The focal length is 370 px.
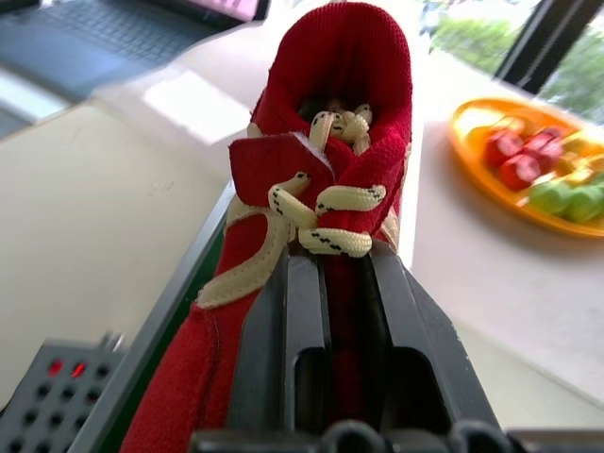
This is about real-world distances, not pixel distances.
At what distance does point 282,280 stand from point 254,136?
0.061 metres

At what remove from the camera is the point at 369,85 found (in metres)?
0.108

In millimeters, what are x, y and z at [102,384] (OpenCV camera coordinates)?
(-83, 65, 151)

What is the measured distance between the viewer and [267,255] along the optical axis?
10.0 cm

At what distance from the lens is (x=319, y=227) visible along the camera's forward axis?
0.268ft

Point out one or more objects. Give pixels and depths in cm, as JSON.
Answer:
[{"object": "red shoe", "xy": [329, 178], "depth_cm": 9.2}]

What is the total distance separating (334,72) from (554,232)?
27.6 cm

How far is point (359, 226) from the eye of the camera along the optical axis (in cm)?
8.0

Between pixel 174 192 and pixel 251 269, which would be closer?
pixel 251 269

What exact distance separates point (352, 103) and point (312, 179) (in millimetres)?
35

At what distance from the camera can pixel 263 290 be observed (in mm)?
72

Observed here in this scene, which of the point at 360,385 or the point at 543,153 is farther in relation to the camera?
the point at 543,153

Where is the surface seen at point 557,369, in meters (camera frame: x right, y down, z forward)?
(0.153, 0.086, 0.220)

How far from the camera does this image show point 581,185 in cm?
30.9

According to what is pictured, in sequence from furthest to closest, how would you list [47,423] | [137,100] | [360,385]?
[137,100], [47,423], [360,385]

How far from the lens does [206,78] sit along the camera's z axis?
356 millimetres

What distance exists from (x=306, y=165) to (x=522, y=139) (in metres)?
0.343

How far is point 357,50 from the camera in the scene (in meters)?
0.105
